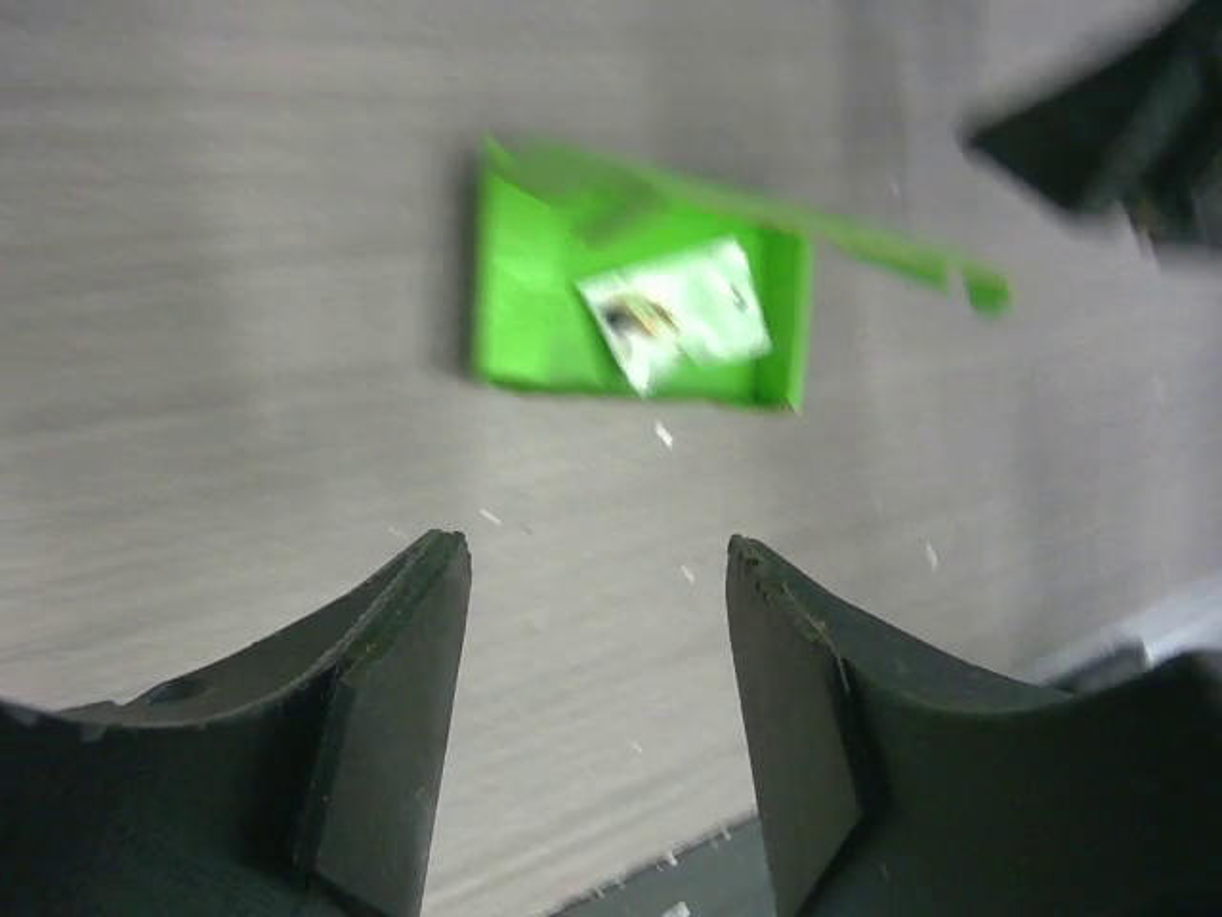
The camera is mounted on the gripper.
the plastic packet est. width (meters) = 0.042
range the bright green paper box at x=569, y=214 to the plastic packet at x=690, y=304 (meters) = 0.060
